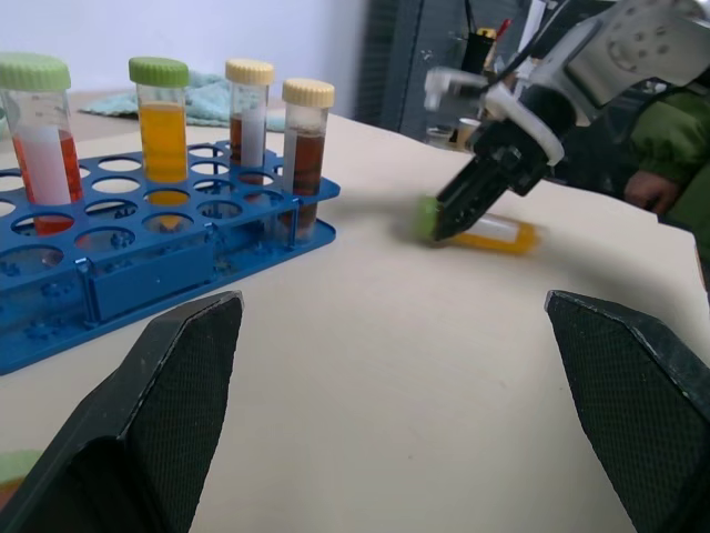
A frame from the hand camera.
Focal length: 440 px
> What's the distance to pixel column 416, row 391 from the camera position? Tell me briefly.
It's about 22.4 cm away.
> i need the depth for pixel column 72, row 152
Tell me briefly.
About 24.4 cm.
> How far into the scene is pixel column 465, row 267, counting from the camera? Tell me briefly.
Roughly 34.3 cm.
